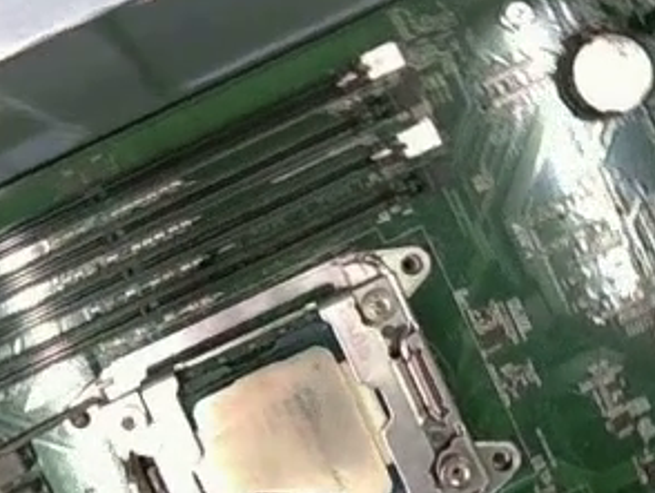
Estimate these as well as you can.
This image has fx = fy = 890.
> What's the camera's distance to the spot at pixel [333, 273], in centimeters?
22.7
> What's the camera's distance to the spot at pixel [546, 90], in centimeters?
23.2
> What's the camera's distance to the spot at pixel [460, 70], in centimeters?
23.0
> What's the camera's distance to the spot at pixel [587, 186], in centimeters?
23.5
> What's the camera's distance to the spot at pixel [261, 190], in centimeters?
22.5
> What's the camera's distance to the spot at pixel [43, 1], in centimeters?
7.6
